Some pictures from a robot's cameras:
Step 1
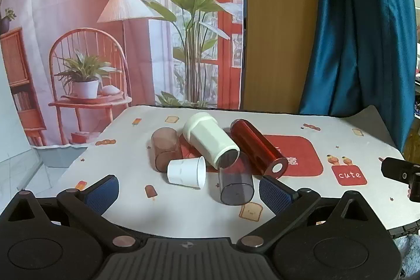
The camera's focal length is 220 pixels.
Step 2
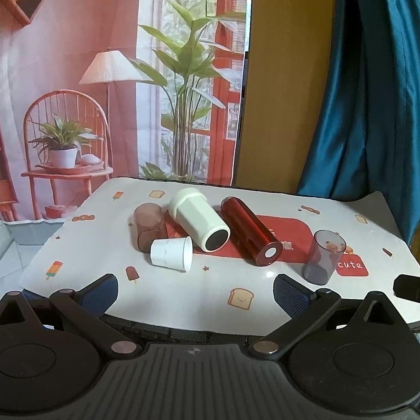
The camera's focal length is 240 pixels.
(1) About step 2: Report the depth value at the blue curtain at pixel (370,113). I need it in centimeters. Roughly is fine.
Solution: 49 cm.
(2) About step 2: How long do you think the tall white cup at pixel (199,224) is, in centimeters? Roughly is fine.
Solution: 15 cm.
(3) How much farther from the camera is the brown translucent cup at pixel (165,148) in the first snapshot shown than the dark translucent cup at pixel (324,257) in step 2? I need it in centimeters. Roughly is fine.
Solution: 8 cm.
